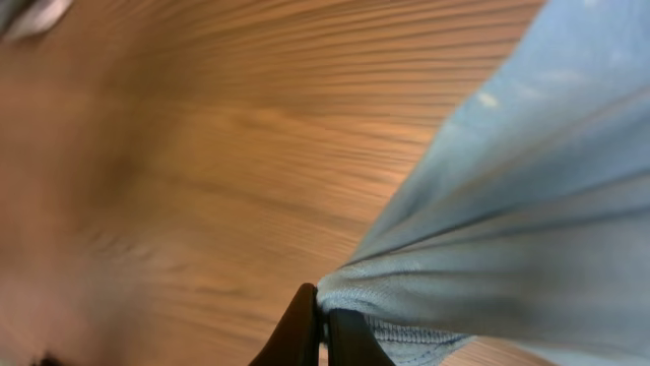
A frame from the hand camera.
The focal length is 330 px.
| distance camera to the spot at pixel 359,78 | 243mm |
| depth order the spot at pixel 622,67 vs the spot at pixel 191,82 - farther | the spot at pixel 191,82 |
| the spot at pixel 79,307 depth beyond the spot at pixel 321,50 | 164mm |
